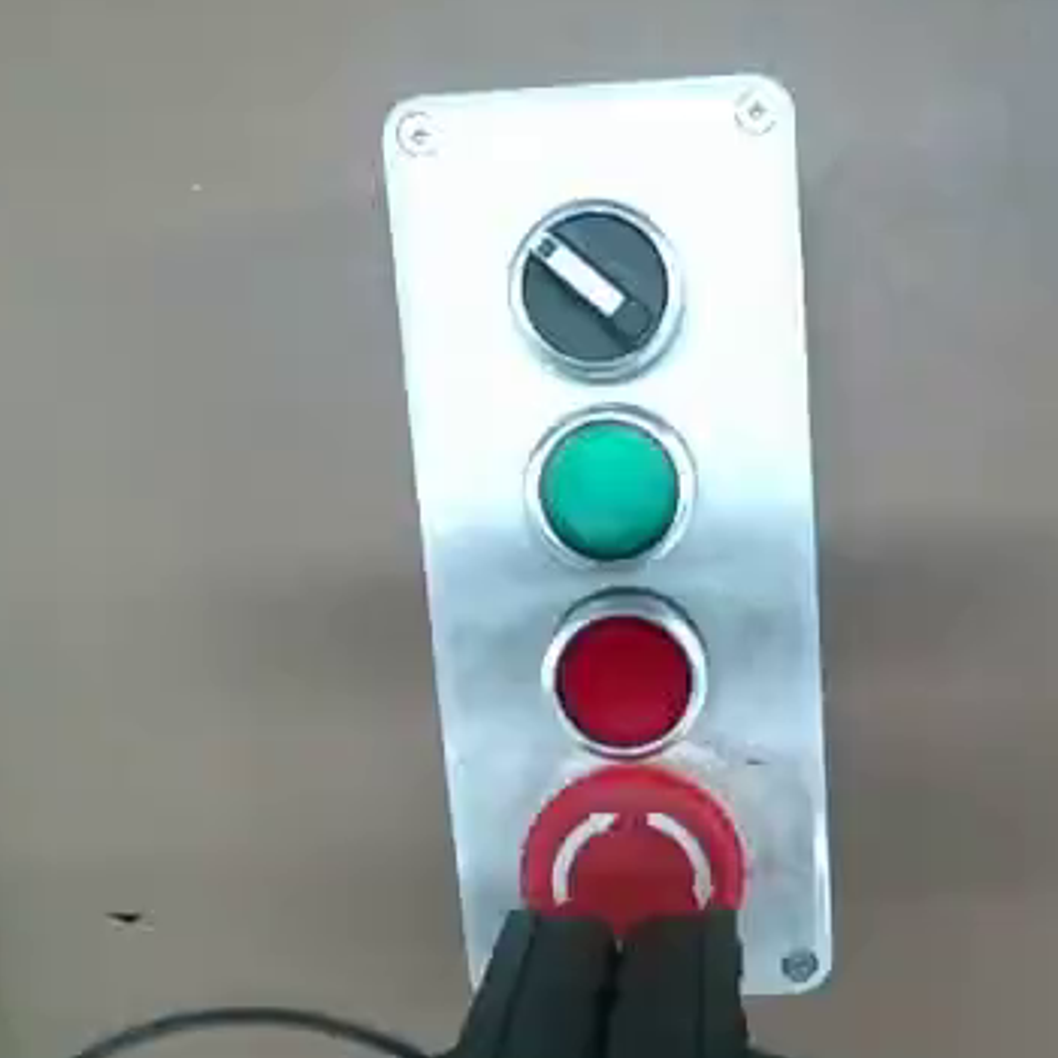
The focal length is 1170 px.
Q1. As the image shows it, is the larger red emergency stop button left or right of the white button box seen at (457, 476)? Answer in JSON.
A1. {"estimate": "right"}

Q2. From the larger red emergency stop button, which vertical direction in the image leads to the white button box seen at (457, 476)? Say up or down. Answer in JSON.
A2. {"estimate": "up"}

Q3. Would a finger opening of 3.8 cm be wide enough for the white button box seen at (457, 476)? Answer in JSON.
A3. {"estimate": false}

